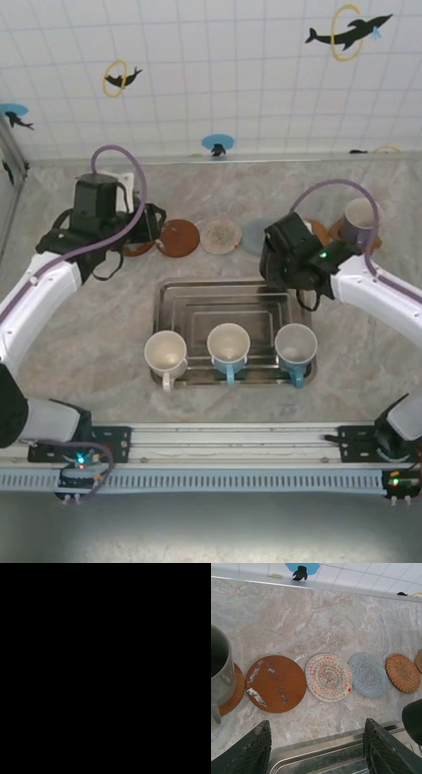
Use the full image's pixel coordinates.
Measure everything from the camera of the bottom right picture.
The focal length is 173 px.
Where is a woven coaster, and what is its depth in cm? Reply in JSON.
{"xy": [403, 672], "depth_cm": 43.5}
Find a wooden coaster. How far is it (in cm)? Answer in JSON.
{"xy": [234, 694], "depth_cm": 28.1}
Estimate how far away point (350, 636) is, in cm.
43.3
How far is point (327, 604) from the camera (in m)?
0.451
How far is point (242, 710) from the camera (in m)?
0.287
